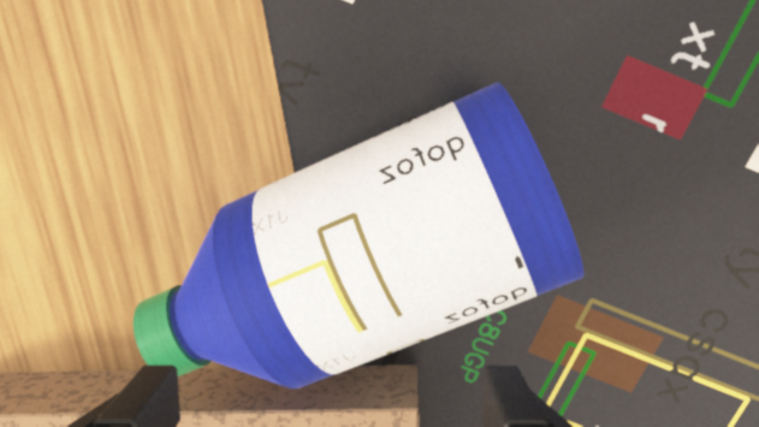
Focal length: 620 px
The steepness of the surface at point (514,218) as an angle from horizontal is 2°.
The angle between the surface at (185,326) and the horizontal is 39°.
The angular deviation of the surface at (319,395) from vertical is 0°.
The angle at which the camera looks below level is 75°.
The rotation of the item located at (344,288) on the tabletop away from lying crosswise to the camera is 25°.
